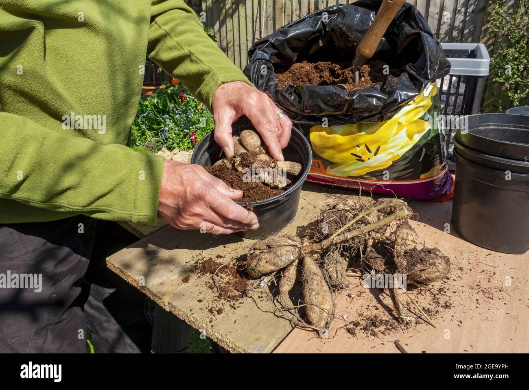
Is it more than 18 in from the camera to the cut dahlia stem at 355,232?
Yes.
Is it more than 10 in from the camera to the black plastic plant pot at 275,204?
Yes.
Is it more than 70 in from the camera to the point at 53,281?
No.
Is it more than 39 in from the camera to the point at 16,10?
No.
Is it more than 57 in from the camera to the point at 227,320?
No.
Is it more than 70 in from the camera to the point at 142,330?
No.
